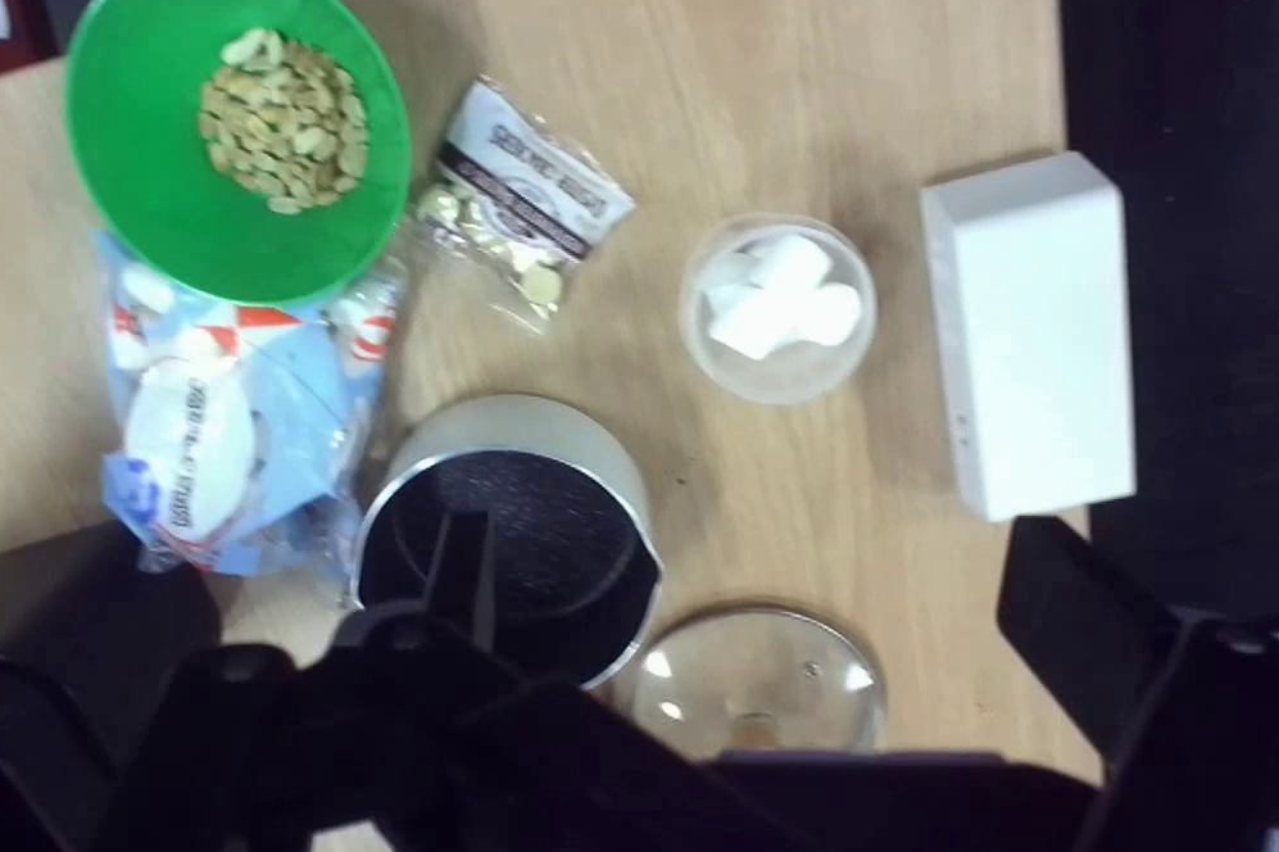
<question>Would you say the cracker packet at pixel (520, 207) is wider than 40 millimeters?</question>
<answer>yes</answer>
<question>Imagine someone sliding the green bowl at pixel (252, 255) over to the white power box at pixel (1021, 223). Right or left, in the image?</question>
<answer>right</answer>
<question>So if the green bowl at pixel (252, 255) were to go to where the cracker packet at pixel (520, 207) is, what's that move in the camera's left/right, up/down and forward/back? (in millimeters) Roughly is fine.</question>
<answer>140 millimeters to the right / 28 millimeters up / 9 millimeters forward</answer>
